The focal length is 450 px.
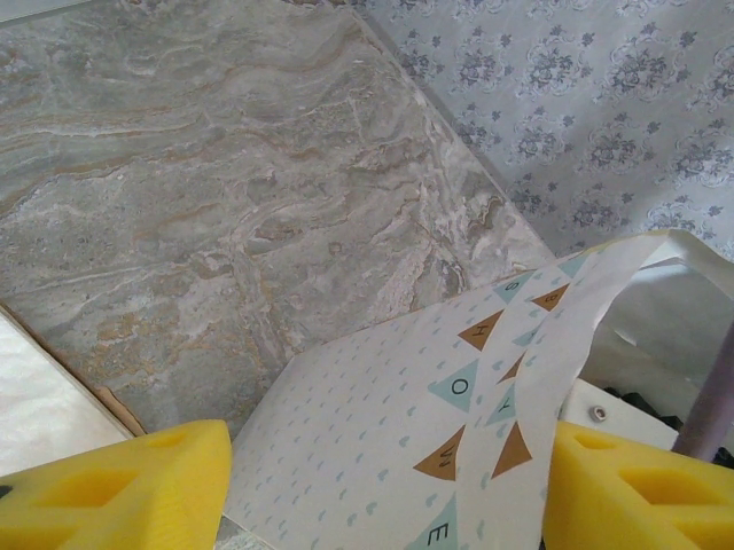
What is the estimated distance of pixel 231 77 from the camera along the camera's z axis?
1.278ft

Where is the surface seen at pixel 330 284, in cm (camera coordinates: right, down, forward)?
(-3.5, 0.8, 37.5)

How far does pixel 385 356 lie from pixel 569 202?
0.480m

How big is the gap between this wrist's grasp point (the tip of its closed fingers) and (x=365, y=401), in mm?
77

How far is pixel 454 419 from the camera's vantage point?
11.4cm

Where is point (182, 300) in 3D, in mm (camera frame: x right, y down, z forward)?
(-131, 17, 310)

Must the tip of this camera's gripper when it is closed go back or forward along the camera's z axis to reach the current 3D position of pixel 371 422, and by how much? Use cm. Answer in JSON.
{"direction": "forward", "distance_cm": 5.9}

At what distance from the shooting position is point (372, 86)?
478 millimetres

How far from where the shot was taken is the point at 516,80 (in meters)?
0.523

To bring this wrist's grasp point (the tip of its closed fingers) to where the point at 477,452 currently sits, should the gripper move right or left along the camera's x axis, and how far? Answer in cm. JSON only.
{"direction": "right", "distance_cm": 2.1}

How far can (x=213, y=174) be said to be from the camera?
0.352 m

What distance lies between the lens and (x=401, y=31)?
566 millimetres

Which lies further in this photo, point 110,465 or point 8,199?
point 8,199

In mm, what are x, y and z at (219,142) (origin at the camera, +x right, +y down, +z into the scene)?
(-124, -108, 363)

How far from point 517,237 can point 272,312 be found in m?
0.315

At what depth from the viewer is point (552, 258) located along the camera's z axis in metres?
0.547

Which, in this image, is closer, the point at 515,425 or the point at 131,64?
the point at 515,425

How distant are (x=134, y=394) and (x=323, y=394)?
0.466 feet

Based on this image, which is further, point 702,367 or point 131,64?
point 131,64

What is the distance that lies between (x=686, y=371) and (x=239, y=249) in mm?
287

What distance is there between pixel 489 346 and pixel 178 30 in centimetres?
39.2

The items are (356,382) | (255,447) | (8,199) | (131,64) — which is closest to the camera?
(356,382)

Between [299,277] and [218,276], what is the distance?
0.064 m

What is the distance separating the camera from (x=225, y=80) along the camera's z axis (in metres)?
0.385

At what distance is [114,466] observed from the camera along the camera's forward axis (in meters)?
0.070

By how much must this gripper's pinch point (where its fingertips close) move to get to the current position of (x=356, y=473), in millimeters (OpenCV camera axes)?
(-6, 25, 43)

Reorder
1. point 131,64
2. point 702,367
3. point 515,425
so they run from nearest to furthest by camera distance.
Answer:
1. point 515,425
2. point 702,367
3. point 131,64
